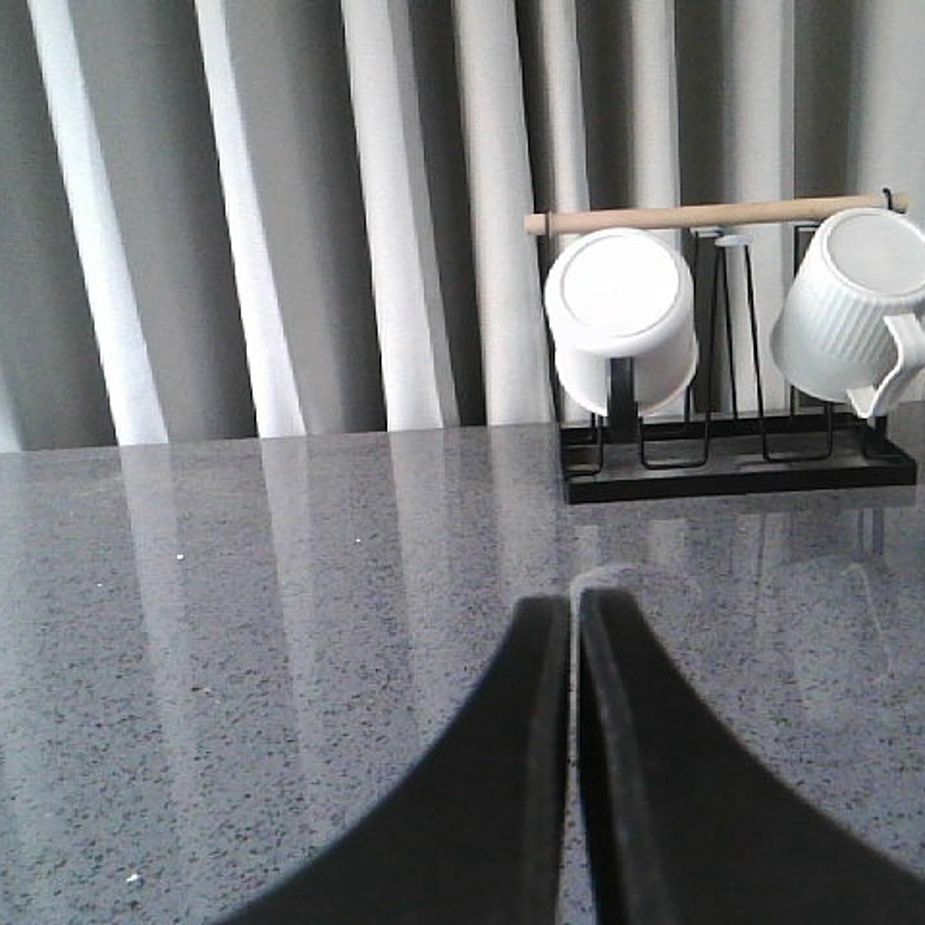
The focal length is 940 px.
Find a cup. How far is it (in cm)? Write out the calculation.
Position in the image: (850, 342)
Endpoints: (826, 399), (904, 219)
Size in the image = sqrt((904 - 826)^2 + (399 - 219)^2) = 196 px
True size: about 11.7 cm
Depth = focal length * true size / size in the image = 940 * 11.7 / 196 = 56.1 cm
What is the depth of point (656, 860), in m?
0.064
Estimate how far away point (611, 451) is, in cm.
67.0
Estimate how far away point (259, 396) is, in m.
0.783
